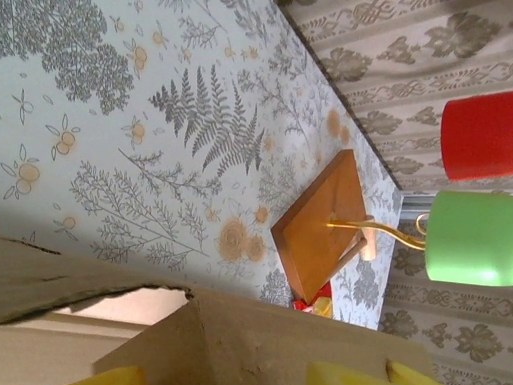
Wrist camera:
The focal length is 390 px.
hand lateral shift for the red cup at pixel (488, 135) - 23.9 cm right.
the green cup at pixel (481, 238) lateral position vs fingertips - 20.9 cm right.
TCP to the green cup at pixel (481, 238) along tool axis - 21.2 cm.
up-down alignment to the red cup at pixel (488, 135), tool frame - 0.6 cm up.
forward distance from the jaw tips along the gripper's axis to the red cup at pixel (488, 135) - 28.5 cm.
